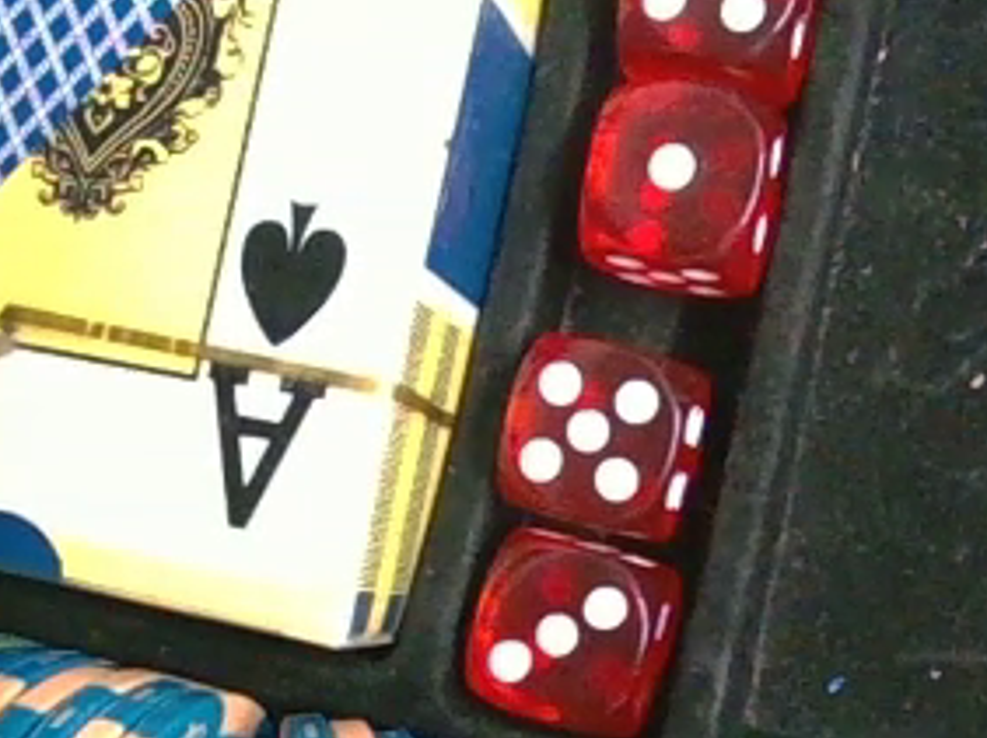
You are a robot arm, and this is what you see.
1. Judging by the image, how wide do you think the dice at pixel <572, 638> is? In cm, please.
Close to 1.8 centimetres.
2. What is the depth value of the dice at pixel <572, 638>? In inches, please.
Its depth is about 4.7 inches.
